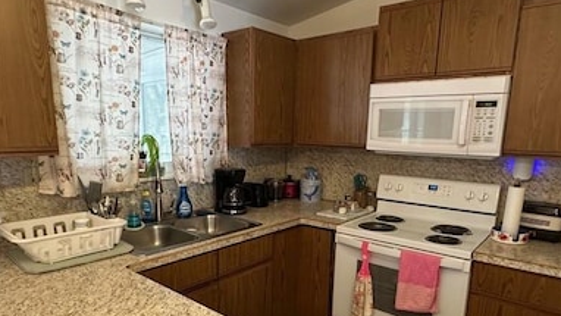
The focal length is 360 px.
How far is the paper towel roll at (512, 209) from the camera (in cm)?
184.5
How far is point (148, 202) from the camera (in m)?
2.203
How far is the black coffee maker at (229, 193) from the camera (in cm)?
246.9
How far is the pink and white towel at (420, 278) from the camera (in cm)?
183.0
